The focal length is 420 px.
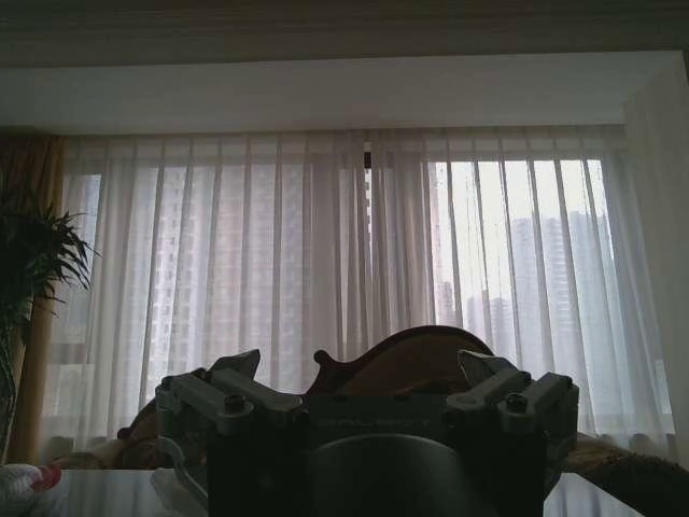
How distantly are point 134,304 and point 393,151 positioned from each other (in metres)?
1.887

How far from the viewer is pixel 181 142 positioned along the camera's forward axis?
274.8 centimetres

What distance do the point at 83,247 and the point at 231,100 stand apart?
1.072 meters

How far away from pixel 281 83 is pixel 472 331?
5.635 ft

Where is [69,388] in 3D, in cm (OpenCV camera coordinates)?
(-161.4, 75.3, 248.3)

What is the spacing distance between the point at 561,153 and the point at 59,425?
11.468 feet

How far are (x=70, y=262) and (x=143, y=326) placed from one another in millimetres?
574

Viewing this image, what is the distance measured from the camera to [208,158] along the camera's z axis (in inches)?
107.14

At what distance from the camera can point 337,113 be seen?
93.18 inches

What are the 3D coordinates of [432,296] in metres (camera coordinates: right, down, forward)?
(0.552, 0.209, 2.535)

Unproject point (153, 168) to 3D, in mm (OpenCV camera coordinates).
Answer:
(-1218, -609, 2729)

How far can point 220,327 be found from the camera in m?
2.508

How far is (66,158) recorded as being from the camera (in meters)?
2.712

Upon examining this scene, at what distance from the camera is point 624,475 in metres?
0.936

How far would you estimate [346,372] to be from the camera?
1.876 meters

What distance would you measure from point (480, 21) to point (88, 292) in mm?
2620

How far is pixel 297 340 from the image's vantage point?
2483 millimetres

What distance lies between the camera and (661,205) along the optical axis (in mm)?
1934
